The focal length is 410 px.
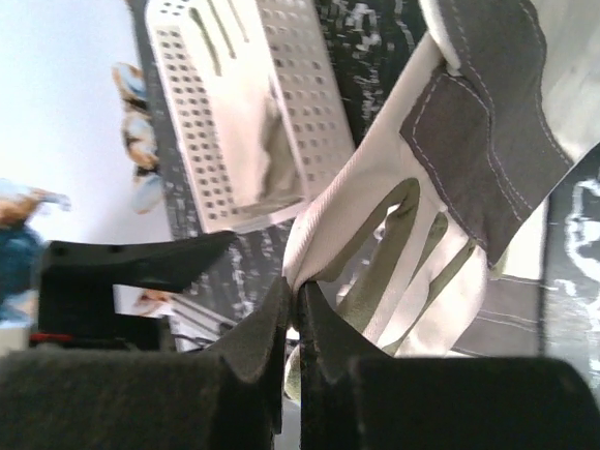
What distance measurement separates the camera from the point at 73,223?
75.4 cm

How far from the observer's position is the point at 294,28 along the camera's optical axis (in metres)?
0.37

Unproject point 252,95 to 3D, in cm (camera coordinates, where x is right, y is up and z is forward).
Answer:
(-5.1, 13.9, 43.9)

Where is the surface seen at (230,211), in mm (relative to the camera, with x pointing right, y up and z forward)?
(-90, 17, 524)

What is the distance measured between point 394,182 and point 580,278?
204 mm

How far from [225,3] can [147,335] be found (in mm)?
342

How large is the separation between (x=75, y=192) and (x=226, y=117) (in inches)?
16.77

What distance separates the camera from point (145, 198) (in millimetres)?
842

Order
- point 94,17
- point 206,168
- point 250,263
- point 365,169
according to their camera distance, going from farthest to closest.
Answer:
point 94,17, point 250,263, point 206,168, point 365,169

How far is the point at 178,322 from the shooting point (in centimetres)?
89.3

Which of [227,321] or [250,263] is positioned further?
[227,321]

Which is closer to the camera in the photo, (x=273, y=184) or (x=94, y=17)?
(x=273, y=184)

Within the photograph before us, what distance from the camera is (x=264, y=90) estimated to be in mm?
415

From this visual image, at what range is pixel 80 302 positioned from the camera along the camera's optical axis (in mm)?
259

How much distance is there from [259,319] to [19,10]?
831mm

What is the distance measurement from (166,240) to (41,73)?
378 mm

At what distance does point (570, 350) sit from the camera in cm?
29.0

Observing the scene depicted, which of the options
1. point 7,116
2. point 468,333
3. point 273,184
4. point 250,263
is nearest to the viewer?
point 468,333

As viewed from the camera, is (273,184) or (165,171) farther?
(165,171)

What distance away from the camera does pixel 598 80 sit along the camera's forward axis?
235 millimetres

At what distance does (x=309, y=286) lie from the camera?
128 mm

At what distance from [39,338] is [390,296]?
20.4 centimetres

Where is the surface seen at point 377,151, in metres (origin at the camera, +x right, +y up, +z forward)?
(0.028, 0.027, 0.148)
